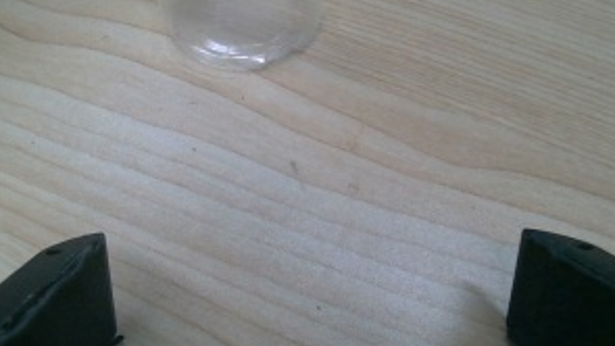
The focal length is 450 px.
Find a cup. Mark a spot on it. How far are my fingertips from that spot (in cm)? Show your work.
Where the fingertips would meet: pixel (308, 245), depth ≈ 11.2 cm
Cup: pixel (244, 15), depth ≈ 14.6 cm
Ahead = object depth − fingertip depth = 14.6 − 11.2 = 3.4 cm
Right of the fingertips ≈ -1.8 cm
Down from the fingertips ≈ -7.2 cm
Straight-line distance = √(ahead² + right² + down²) = √(3.4² + (-1.8)² + (-7.2)²) = 8.2 cm
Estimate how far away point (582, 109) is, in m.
0.130
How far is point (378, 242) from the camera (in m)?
0.110
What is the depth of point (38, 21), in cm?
14.6
